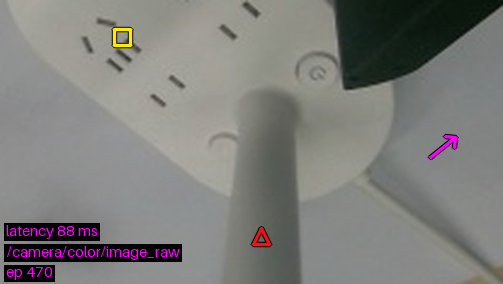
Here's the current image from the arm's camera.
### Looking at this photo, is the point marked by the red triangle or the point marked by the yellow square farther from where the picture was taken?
point marked by the yellow square

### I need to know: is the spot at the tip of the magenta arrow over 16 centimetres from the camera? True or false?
True

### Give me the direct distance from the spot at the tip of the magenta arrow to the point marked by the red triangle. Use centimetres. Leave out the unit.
14.7

